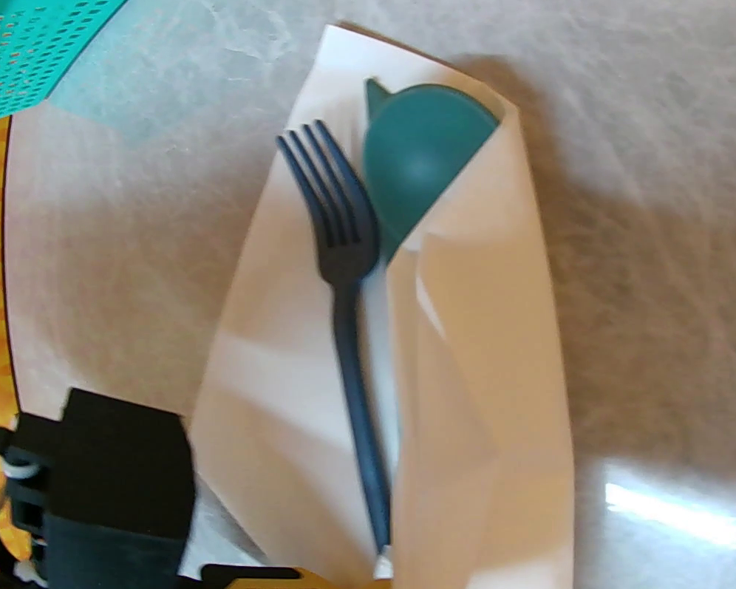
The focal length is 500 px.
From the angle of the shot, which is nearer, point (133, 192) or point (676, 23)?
point (676, 23)

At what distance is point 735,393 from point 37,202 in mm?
450

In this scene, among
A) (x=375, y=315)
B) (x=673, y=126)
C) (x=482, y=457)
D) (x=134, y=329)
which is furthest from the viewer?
(x=134, y=329)

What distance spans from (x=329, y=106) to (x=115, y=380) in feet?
0.693

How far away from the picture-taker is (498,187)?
0.330ft

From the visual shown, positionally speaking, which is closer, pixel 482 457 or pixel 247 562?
pixel 482 457

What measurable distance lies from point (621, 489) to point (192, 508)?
0.102 meters

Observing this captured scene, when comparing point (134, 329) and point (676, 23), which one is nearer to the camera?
point (676, 23)

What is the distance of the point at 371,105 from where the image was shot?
130mm

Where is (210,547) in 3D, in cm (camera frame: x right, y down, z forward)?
(-8.6, 13.2, 22.9)

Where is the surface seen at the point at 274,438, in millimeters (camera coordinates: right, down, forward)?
(-35, 54, 180)

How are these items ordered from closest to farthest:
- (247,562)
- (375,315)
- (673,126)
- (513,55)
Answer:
1. (673,126)
2. (513,55)
3. (375,315)
4. (247,562)

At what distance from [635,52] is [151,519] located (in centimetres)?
14.6

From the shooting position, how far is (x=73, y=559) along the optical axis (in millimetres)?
74

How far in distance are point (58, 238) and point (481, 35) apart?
1.036 feet

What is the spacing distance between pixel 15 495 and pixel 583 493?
14.2cm

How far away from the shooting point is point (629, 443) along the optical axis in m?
0.105

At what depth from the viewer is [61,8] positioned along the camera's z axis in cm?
19.1

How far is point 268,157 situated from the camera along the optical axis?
164 mm

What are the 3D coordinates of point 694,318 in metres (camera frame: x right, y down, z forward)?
(0.074, 0.004, 0.094)

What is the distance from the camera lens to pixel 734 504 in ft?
0.289

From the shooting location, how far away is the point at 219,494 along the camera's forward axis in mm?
210

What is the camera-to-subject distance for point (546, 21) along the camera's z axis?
10.5cm
